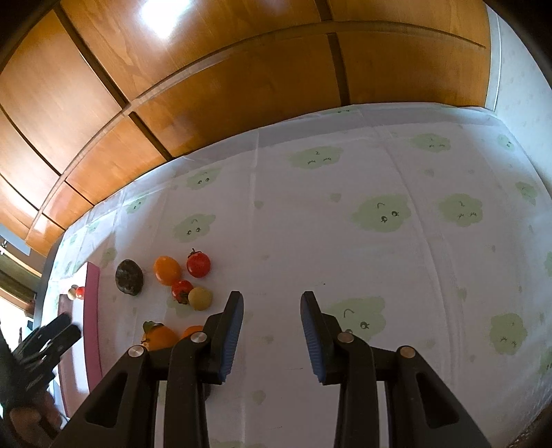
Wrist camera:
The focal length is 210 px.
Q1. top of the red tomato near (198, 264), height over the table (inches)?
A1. The top of the red tomato near (198, 264) is 0.7 inches above the table.

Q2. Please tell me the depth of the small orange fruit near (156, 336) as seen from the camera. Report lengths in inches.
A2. The distance from the camera to the small orange fruit near (156, 336) is 7.1 inches.

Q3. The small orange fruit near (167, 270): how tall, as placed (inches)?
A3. As it sits, the small orange fruit near (167, 270) is 1.1 inches tall.

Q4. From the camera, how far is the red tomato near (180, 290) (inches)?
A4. Looking through the camera, the red tomato near (180, 290) is about 8.4 inches away.

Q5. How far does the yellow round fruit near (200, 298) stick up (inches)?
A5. The yellow round fruit near (200, 298) rises 0.7 inches from the table.

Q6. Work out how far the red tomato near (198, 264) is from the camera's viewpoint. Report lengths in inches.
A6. The estimated depth of the red tomato near (198, 264) from the camera is 8.9 inches.

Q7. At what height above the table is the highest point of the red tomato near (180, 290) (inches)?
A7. Measured up from the table, the highest point of the red tomato near (180, 290) is at 0.8 inches.

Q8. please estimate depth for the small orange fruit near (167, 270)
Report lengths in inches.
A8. The camera sees the small orange fruit near (167, 270) at a depth of 8.9 inches.

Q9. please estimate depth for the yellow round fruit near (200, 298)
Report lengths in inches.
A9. The distance between the lens and the yellow round fruit near (200, 298) is 8.1 inches.

